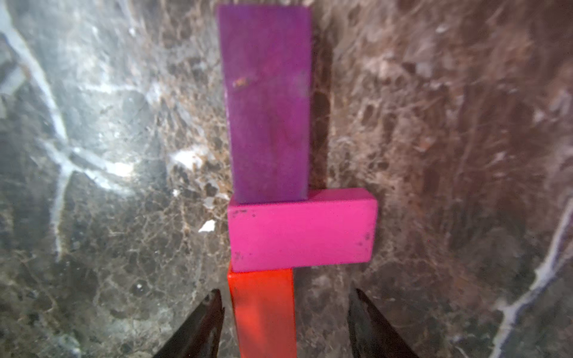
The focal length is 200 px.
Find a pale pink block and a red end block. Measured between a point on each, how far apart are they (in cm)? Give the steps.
Pale pink block: pixel (317, 231), depth ≈ 8.3 cm
Red end block: pixel (261, 291), depth ≈ 9.1 cm
Gap in the image plane ≈ 3.6 cm
Depth gap = 9.1 - 8.3 = 0.8 cm
Distance = sqrt(gap in the image plane^2 + depth gap^2) = sqrt(3.6^2 + 0.8^2) = 3.7 cm
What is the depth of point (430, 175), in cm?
9.7
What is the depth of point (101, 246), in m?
0.09
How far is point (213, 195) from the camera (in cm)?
9.1
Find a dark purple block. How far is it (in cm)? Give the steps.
Pixel: (265, 34)
Edges: (226, 104), (309, 100)
Size in pixels = sqrt((309 - 226)^2 + (104 - 100)^2) = 83 px
Actual size ≈ 2.8 cm
Distance from the camera = focal length * actual size / size in pixels = 200 * 2.8 / 83 = 6.7 cm
